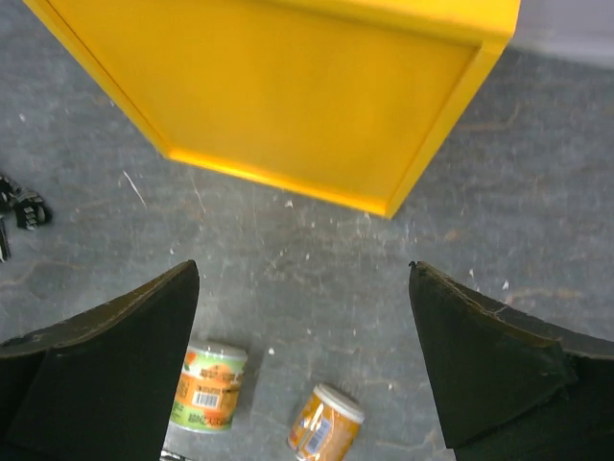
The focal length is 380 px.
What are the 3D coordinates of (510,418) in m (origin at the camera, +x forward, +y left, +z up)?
(0.076, -0.042, -0.038)

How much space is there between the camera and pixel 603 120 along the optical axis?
1.834 ft

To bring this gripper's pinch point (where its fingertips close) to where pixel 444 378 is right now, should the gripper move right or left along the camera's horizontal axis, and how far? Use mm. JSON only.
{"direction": "right", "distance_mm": 43}

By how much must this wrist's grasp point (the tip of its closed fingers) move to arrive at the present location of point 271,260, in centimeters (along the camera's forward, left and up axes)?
(36.9, 4.6, -2.3)

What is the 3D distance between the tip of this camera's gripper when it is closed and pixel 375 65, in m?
0.177

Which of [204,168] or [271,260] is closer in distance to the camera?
[271,260]

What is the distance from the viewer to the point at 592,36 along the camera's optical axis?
1.875 ft

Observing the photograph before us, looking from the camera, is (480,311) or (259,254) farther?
(259,254)

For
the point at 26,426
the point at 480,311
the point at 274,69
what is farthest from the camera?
the point at 274,69

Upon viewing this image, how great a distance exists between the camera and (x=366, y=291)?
1.655 ft

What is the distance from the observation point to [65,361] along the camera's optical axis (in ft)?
0.222

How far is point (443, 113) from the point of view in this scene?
27.7 centimetres

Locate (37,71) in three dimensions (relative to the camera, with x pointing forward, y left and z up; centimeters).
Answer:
(60.9, 44.2, 26.3)

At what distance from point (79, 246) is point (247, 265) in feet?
0.804

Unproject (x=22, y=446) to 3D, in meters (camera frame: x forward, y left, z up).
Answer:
(0.062, 0.047, -0.036)

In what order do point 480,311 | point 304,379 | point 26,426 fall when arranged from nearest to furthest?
point 26,426 < point 480,311 < point 304,379

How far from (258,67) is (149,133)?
252 millimetres

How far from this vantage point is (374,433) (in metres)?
0.460

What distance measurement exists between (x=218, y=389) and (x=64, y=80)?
549 mm

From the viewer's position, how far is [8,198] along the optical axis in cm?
52.9

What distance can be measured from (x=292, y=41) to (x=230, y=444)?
45.3 cm

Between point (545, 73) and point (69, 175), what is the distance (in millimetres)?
752

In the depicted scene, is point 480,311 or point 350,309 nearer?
point 480,311

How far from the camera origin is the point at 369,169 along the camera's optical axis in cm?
42.1

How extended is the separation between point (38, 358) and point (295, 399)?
1.490 ft

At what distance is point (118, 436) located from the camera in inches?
3.42

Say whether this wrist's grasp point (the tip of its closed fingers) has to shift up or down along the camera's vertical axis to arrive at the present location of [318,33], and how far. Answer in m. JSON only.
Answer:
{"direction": "up", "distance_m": 0.146}
